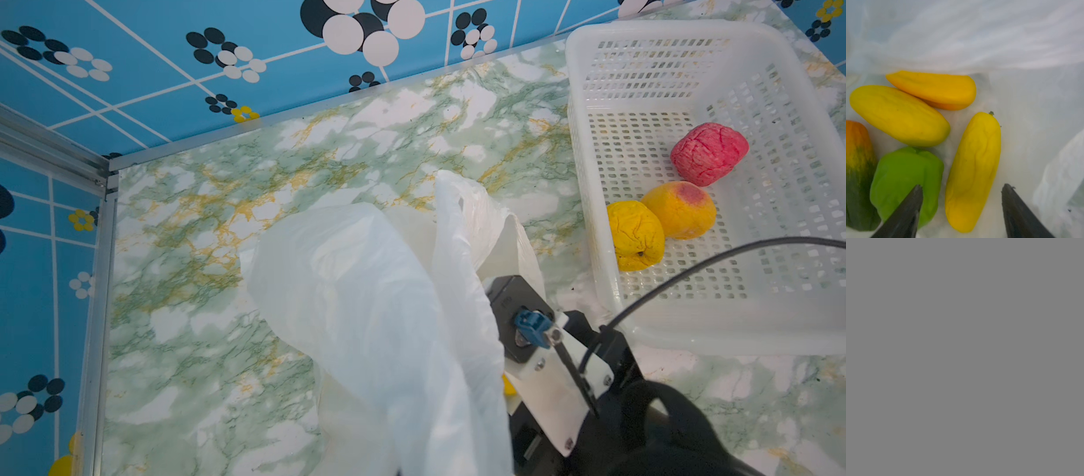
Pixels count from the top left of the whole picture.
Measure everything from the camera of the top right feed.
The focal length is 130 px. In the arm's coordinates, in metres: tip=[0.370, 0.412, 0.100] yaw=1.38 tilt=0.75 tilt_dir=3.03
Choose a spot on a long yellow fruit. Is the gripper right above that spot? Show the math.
Long yellow fruit: pixel (974, 170)
Where the gripper would land: (962, 180)
Gap right in the picture ≈ 0.013 m
Gap up in the picture ≈ 0.009 m
Picture right, in the arm's axes = (cos(yaw), sin(yaw)) = (cos(1.38), sin(1.38)) = (0.190, 0.982)
Picture up, in the arm's axes = (-sin(yaw), cos(yaw)) = (-0.982, 0.190)
Move = gap right · picture right + gap up · picture up = 0.013 · (0.190, 0.982) + 0.009 · (-0.982, 0.190) = (-0.006, 0.014) m
Goal = tip + move = (0.370, 0.412) + (-0.006, 0.014) = (0.364, 0.426) m
Length of the move = √((-0.006)² + 0.014²) = 0.015 m
Lined up (within 0.02 m)? 0.015 < 0.02, so yes
